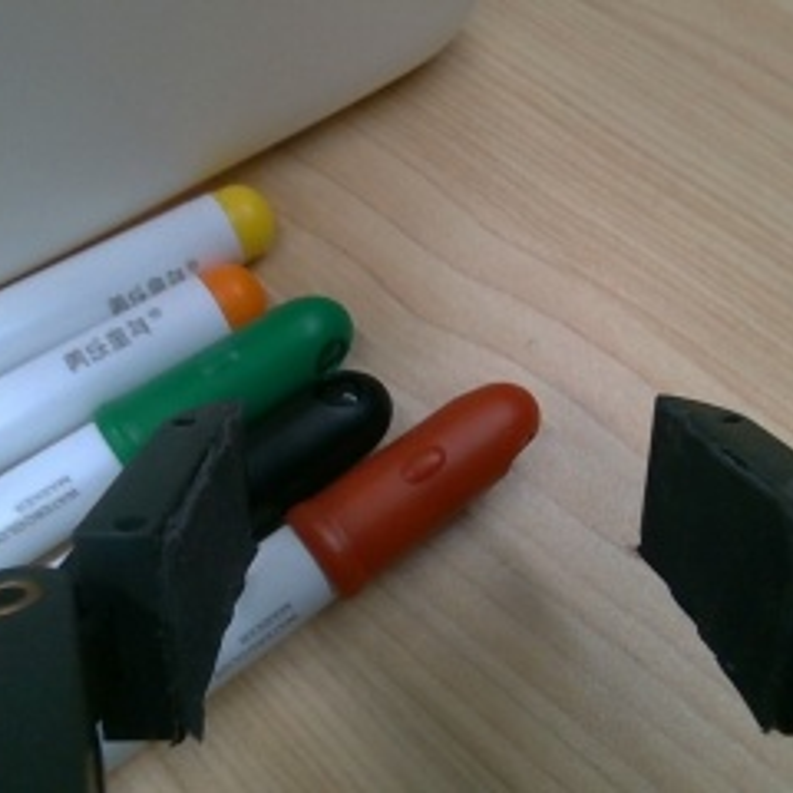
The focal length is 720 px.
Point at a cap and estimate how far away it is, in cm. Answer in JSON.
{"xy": [388, 503], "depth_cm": 11.4}
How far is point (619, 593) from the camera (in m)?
0.126
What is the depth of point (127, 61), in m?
0.109
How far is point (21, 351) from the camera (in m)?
0.123
